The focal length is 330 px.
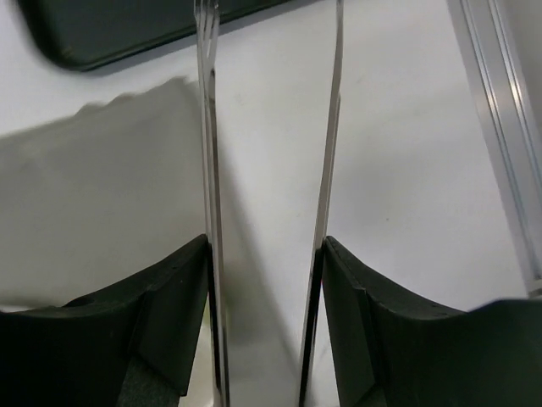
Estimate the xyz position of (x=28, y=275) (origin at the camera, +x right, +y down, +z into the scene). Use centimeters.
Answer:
(-23.6, 7.1, 31.0)

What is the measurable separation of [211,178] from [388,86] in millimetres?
200

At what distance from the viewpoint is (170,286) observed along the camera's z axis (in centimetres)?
9.5

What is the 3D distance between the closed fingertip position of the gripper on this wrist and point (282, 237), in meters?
0.19

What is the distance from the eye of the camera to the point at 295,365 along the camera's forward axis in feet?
1.09

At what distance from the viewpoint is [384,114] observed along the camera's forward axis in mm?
338

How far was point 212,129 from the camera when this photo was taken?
0.32 meters

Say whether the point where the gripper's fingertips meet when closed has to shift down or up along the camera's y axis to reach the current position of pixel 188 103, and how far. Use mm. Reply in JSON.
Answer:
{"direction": "up", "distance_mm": 105}

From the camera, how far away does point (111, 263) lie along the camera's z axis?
1.031 ft

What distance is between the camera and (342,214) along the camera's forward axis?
33.8 cm

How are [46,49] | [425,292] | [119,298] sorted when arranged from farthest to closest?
[425,292] → [46,49] → [119,298]

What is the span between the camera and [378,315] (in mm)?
66

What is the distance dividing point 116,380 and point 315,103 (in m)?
0.30

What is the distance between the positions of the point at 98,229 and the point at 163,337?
26.0cm

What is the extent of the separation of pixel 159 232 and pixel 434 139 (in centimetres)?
29.2

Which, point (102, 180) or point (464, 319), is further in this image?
point (102, 180)

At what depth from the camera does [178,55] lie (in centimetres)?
31.9

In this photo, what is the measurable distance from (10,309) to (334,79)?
38.1cm

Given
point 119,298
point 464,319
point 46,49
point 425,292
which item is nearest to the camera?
point 464,319

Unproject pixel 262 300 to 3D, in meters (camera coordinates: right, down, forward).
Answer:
(-0.016, 0.097, 0.326)

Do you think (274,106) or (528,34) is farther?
(528,34)

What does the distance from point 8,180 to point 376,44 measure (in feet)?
1.22

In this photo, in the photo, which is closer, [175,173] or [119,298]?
[119,298]

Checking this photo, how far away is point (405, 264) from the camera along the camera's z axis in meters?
0.35

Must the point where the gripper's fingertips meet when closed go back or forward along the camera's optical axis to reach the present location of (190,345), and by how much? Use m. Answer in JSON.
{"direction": "back", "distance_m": 0.032}

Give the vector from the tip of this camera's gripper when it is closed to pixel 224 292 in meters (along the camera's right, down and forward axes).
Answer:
(-0.045, 0.068, 0.167)

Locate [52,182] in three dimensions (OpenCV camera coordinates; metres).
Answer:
(-0.208, -0.017, 0.303)
